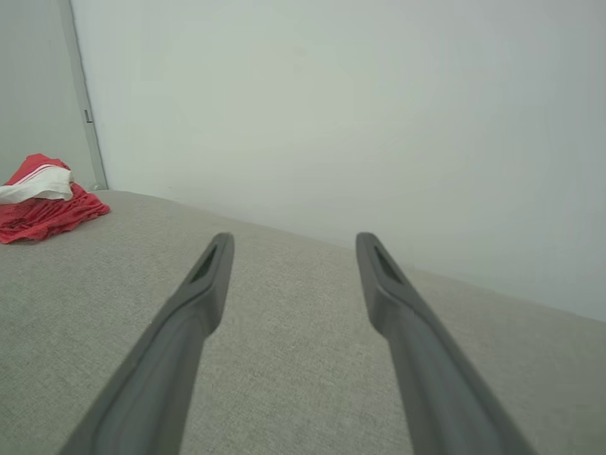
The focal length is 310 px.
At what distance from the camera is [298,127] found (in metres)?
0.620

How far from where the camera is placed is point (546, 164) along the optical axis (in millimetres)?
478

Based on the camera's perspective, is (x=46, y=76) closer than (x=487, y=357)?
No

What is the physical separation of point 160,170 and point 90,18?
0.420 metres

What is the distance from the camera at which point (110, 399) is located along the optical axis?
0.056 m

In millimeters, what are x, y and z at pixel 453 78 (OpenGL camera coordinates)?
(237, 236, -487)

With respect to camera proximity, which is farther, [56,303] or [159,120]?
[159,120]

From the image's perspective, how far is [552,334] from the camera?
1.067 ft

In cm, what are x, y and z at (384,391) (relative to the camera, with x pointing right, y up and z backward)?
(6.3, -12.8, -24.1)

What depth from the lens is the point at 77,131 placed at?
2.734ft

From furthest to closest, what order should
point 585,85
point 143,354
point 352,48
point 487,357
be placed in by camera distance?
point 352,48
point 585,85
point 487,357
point 143,354

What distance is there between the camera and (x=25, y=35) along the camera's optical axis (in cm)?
67.0

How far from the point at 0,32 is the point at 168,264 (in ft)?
2.471

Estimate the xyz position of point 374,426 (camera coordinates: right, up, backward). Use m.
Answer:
(0.050, -0.139, -0.216)

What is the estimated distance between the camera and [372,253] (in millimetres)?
94

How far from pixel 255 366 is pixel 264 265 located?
0.152 meters

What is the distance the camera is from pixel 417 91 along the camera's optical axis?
0.514m

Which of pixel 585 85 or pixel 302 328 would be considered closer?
pixel 302 328

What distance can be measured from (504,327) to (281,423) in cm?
25.4

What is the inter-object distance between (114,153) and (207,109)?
1.308ft

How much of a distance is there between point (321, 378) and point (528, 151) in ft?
1.557

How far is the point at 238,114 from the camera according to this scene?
66.6 centimetres

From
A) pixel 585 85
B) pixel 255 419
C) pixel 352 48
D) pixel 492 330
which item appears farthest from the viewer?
pixel 352 48
